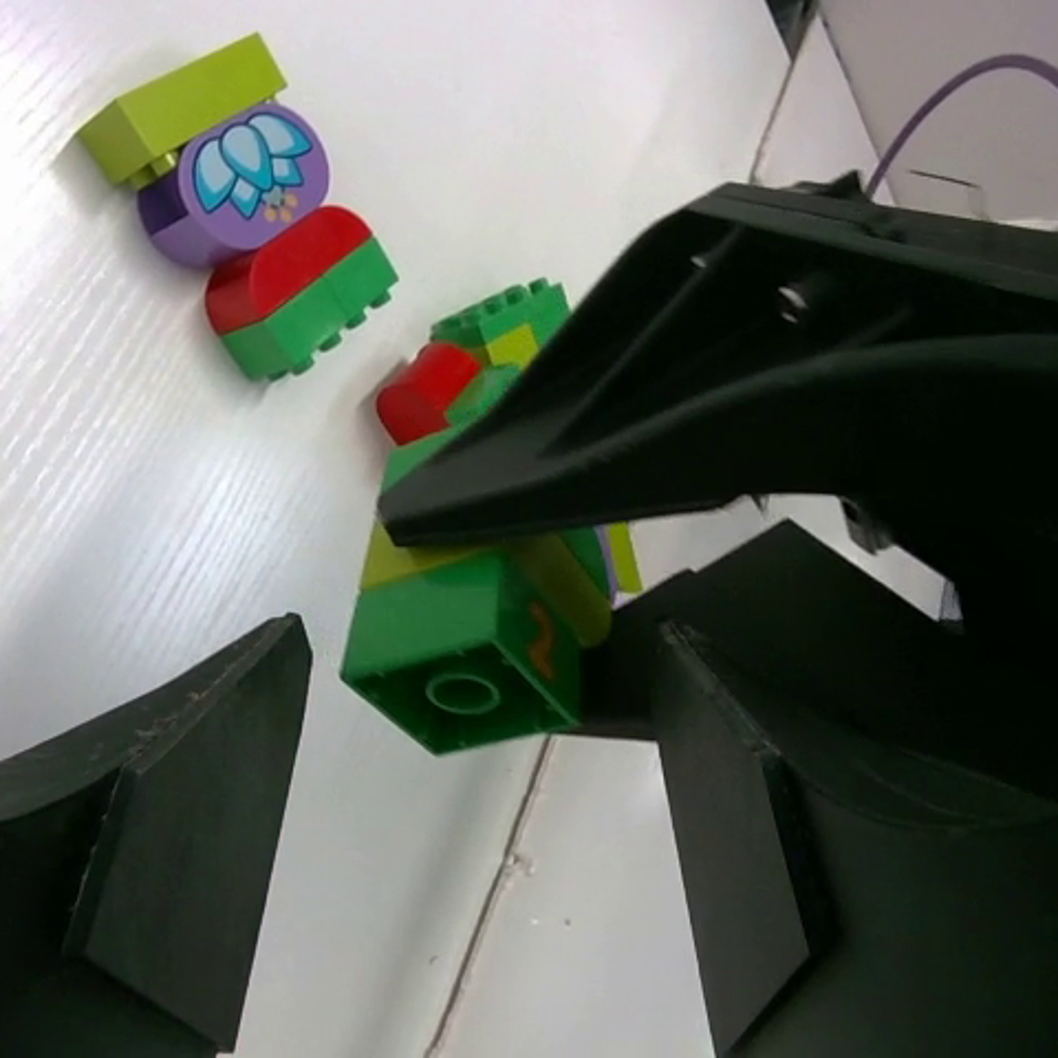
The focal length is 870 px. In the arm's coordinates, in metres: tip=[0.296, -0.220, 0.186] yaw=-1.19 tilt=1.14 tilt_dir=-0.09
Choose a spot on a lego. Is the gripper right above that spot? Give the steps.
Lego: at (148, 122)
Going straight down, the gripper lands at: (474, 637)
Gap right in the picture ≈ 0.001 m
Gap up in the picture ≈ 0.154 m
Picture right, in the arm's axes = (cos(yaw), sin(yaw)) = (cos(-1.19), sin(-1.19)) = (0.372, -0.928)
Picture up, in the arm's axes = (-sin(yaw), cos(yaw)) = (0.928, 0.372)
Move = gap right · picture right + gap up · picture up = 0.001 · (0.372, -0.928) + 0.154 · (0.928, 0.372) = (0.143, 0.056) m
Target = tip + move = (0.296, -0.220) + (0.143, 0.056) = (0.439, -0.164) m
Length of the move = √(0.143² + 0.056²) = 0.154 m
Lined up (within 0.02 m)? 0.154 ≥ 0.02, so no
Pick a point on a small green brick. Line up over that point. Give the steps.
Small green brick: at (457, 649)
Going straight down, the gripper lands at: (474, 637)
Gap right in the picture ≈ -0.007 m
Gap up in the picture ≈ -0.001 m
Picture right, in the arm's axes = (cos(yaw), sin(yaw)) = (cos(-1.19), sin(-1.19)) = (0.372, -0.928)
Picture up, in the arm's axes = (-sin(yaw), cos(yaw)) = (0.928, 0.372)
Move = gap right · picture right + gap up · picture up = -0.007 · (0.372, -0.928) + (-0.001) · (0.928, 0.372) = (-0.004, 0.006) m
Target = tip + move = (0.296, -0.220) + (-0.004, 0.006) = (0.292, -0.214) m
Length of the move = √((-0.004)² + 0.006²) = 0.007 m
Lined up before moving (within 0.02 m)? 0.007 < 0.02, so yes
